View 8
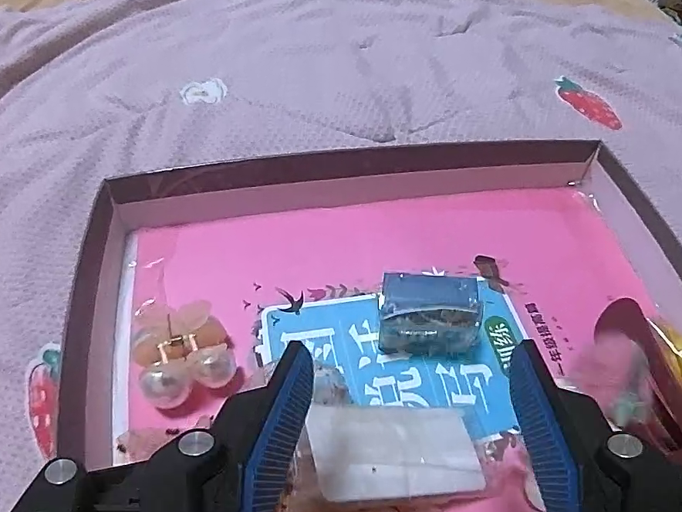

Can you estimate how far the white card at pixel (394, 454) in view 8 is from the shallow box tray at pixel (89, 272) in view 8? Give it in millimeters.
156 mm
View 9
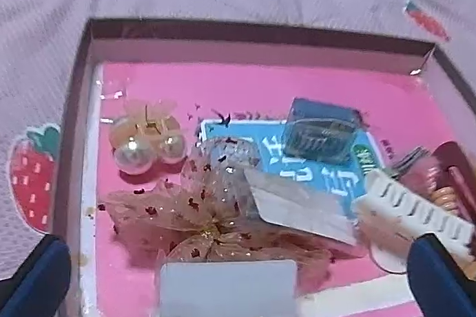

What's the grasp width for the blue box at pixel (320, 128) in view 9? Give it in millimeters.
47 mm
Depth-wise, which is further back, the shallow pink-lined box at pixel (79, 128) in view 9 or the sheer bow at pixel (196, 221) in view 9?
The shallow pink-lined box
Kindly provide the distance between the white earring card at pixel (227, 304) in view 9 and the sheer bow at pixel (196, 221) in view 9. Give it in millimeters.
45 mm
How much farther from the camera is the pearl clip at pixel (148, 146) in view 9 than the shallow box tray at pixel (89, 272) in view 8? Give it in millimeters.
50 mm
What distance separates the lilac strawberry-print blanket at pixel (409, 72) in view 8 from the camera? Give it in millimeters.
362 mm
